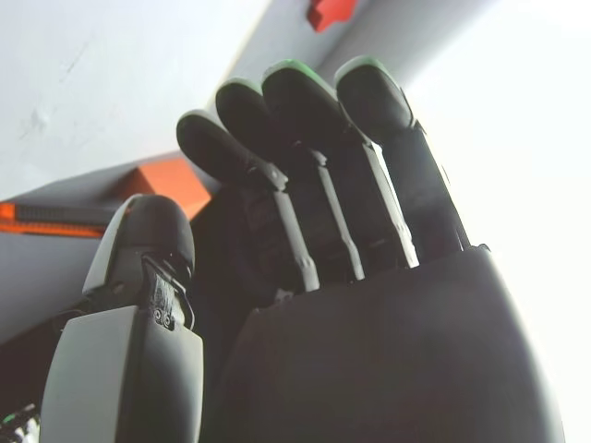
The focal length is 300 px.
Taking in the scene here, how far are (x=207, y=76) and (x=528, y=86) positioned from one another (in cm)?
30.7

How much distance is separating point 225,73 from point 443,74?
0.226 m

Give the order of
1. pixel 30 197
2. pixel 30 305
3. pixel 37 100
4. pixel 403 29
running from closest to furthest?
pixel 37 100 < pixel 30 197 < pixel 403 29 < pixel 30 305

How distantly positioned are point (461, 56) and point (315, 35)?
15.1cm

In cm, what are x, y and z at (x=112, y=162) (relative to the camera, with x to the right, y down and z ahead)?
(-17.5, -6.3, 26.1)

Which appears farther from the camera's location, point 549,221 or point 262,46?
point 549,221

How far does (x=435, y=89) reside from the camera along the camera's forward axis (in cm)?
33.4

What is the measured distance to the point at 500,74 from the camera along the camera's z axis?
30.5cm

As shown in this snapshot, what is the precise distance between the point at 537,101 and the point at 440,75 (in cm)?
10.0

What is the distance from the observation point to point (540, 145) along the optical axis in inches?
12.73

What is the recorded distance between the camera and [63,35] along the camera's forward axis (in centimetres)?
13.9

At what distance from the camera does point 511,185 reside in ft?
1.167

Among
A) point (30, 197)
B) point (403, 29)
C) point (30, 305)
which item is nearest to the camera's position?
point (30, 197)

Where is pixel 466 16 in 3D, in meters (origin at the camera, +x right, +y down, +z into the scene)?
(0.147, -0.214, 0.292)

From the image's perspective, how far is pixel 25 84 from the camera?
147 millimetres

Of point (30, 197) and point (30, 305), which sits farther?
point (30, 305)

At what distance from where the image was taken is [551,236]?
36.5cm

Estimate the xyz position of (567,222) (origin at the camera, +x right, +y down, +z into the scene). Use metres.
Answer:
(0.293, -0.015, 0.350)

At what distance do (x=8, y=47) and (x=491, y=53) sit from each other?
0.367m

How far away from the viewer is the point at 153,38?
175 mm

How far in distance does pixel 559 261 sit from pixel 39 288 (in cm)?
67.7

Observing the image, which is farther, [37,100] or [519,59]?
[519,59]

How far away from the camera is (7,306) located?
1.257 feet
